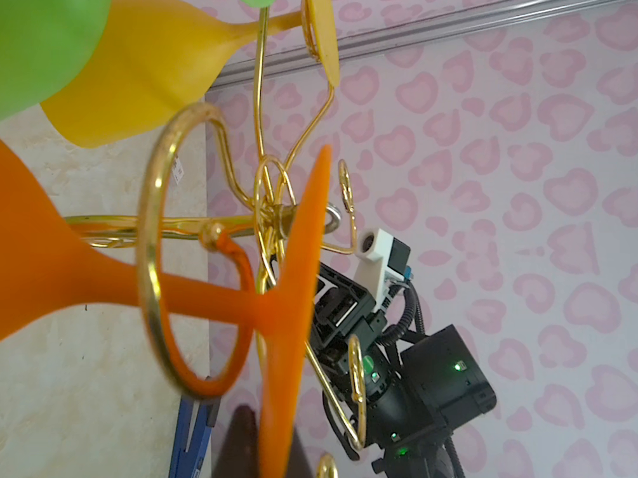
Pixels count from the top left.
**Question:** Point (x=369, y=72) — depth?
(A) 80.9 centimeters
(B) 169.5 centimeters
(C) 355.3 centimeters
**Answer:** A

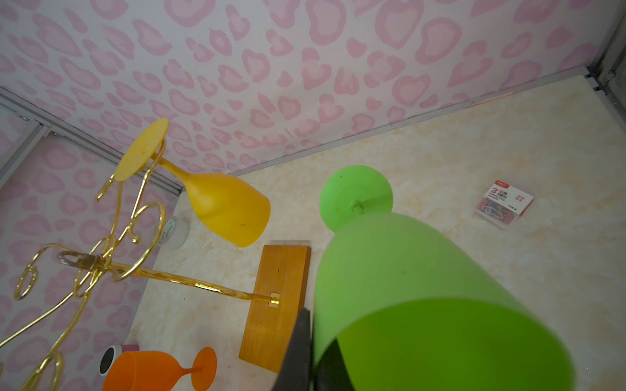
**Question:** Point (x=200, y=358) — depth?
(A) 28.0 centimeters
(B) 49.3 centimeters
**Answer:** B

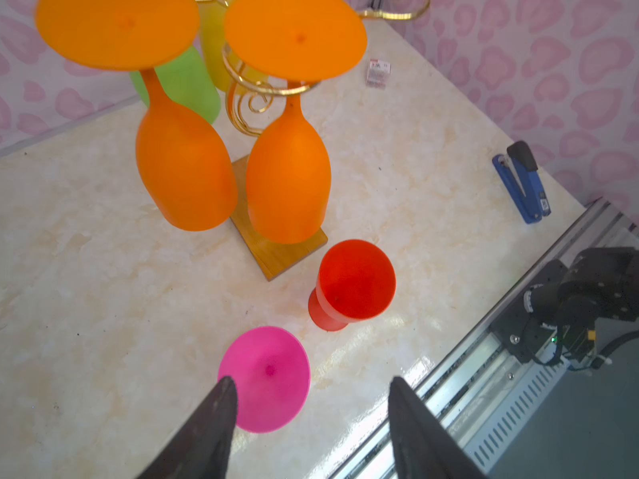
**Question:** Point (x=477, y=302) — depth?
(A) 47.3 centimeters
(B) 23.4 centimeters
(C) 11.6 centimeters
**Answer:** A

